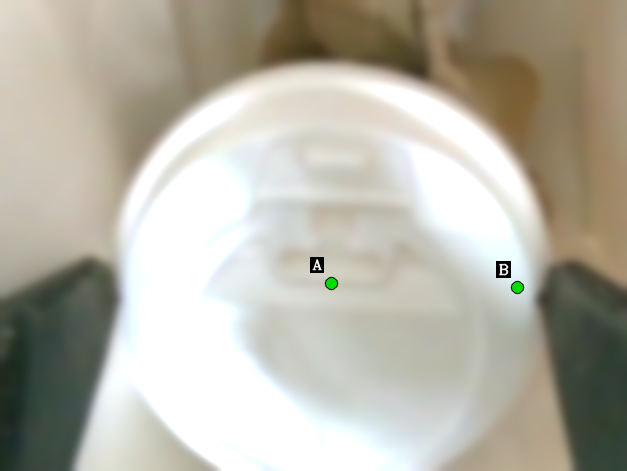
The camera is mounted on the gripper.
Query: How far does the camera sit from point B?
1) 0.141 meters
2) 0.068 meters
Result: 1)
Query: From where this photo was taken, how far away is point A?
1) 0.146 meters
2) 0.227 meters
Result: 1)
